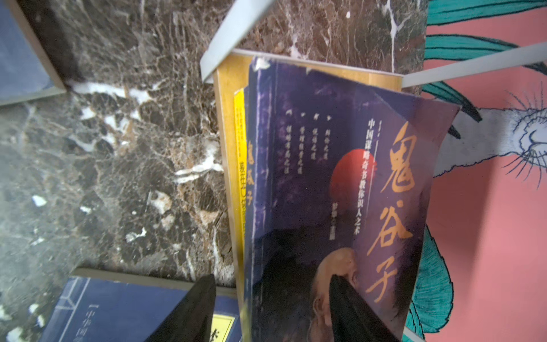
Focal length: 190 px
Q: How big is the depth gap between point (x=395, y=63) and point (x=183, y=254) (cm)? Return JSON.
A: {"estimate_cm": 10}
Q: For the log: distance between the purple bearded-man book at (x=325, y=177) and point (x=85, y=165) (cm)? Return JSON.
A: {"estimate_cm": 14}
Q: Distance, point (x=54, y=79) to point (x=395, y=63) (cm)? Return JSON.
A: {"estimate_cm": 33}
